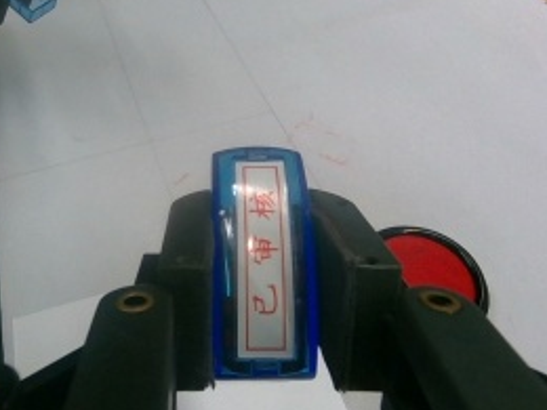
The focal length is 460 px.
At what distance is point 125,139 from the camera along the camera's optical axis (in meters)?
0.311

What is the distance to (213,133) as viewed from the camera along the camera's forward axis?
321mm

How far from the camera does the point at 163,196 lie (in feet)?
0.935

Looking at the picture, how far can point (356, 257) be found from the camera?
0.254 feet

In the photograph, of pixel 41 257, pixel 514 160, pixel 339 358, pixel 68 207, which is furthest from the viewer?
pixel 514 160

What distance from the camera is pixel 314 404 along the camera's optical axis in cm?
21.9

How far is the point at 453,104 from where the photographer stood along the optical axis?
35.8cm

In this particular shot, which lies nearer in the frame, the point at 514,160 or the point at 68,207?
the point at 68,207

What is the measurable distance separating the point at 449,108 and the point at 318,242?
300mm

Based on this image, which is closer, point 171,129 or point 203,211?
point 203,211

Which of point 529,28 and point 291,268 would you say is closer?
point 291,268

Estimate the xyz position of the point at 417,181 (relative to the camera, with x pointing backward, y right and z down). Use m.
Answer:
(-0.309, 0.092, -0.015)

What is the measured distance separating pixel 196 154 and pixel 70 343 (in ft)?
0.475

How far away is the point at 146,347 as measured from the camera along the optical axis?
59mm

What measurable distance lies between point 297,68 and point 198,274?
0.322m

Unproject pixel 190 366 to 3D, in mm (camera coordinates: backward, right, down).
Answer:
(-77, -14, 28)

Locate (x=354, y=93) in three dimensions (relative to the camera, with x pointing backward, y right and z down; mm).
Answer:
(-357, 60, -85)

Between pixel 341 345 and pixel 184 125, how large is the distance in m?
0.268

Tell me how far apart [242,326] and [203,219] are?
22 millimetres

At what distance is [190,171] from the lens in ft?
0.979

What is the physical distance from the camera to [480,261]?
276 millimetres

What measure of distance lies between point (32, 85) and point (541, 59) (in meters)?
0.410

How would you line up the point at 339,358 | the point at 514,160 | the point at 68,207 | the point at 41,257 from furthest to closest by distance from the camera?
1. the point at 514,160
2. the point at 68,207
3. the point at 41,257
4. the point at 339,358
